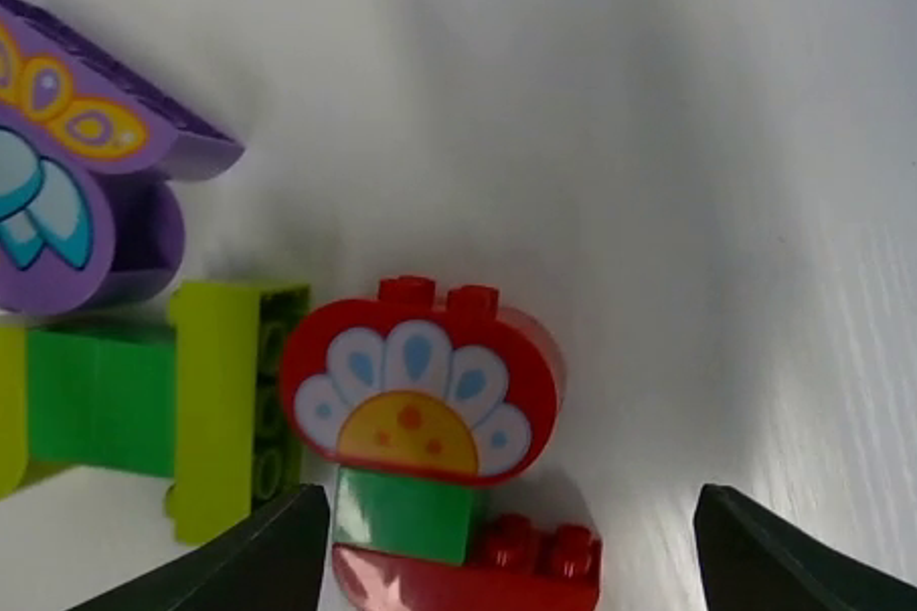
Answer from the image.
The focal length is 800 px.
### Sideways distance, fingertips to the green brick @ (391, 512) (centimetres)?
Left by 2.7 centimetres

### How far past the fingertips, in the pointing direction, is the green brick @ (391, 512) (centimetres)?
1.7 centimetres

